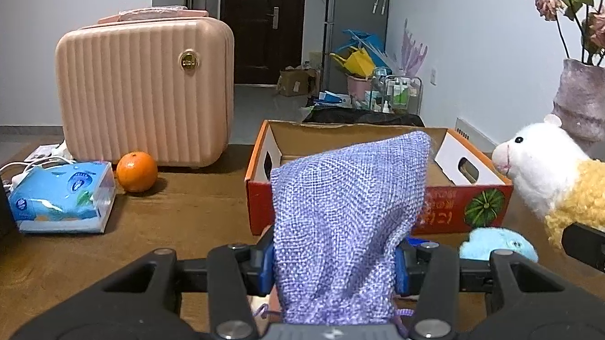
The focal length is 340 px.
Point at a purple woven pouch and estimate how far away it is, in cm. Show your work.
Location: (345, 207)
Endpoints: (273, 233), (412, 226)
Size in the image = sqrt((412 - 273)**2 + (233 - 226)**2) = 139 px
Real size ~ 5.3 cm
Depth = focal length * real size / size in the image = 340 * 5.3 / 139 = 13.0 cm
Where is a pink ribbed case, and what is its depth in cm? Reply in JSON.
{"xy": [151, 86], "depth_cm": 44.7}
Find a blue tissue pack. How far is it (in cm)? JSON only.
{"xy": [70, 197], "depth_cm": 31.2}
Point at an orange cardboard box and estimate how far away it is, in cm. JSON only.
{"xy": [466, 193], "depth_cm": 38.3}
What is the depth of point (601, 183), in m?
0.144
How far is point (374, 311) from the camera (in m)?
0.108
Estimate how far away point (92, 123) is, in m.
0.450
